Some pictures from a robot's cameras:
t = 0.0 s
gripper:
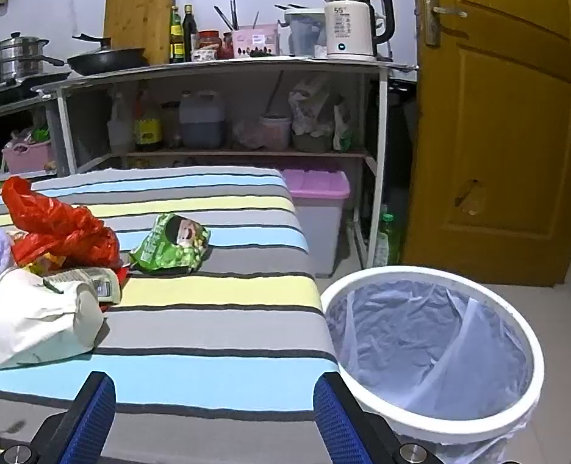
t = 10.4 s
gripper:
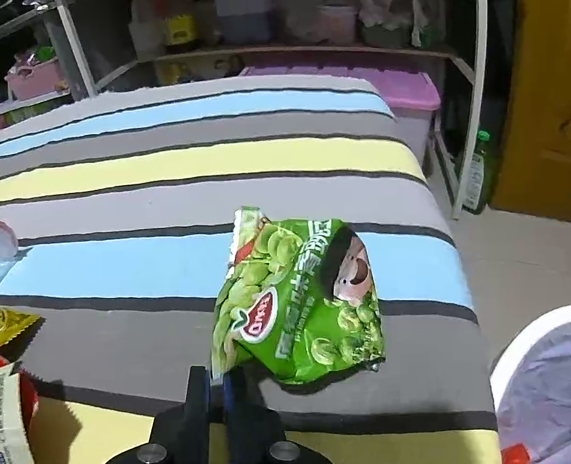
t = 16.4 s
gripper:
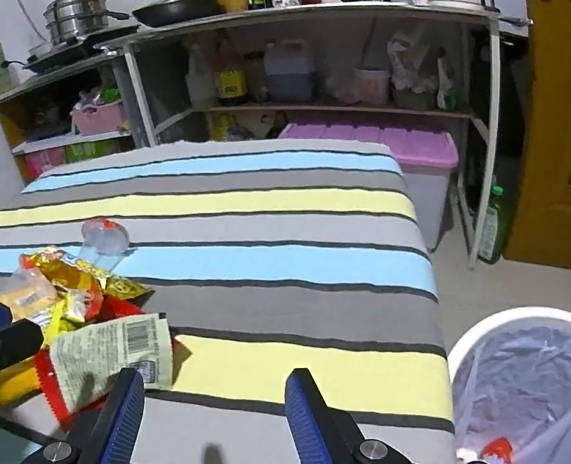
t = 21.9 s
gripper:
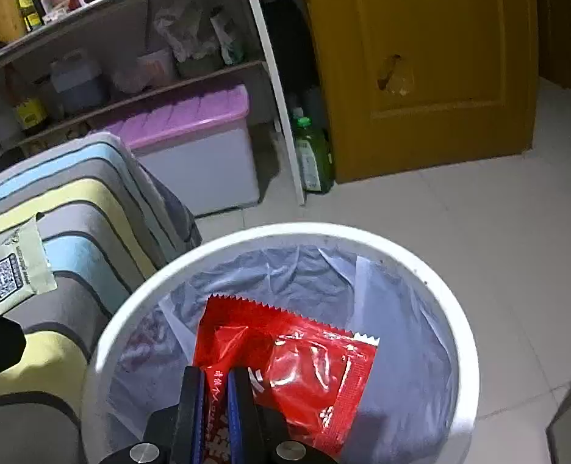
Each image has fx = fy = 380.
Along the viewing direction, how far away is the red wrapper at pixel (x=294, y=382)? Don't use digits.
one hundred seventeen millimetres

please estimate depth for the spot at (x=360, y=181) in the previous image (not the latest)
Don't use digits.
four hundred ten millimetres

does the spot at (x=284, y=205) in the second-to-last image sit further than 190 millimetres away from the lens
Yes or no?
yes

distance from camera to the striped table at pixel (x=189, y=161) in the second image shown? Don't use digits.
two hundred sixty-five millimetres

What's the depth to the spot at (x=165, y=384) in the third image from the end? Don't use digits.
one hundred thirty-four millimetres

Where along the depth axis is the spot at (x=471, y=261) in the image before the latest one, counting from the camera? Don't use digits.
one thousand forty-six millimetres

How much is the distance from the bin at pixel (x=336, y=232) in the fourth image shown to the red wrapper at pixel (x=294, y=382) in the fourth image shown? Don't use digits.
one hundred seventy-seven millimetres

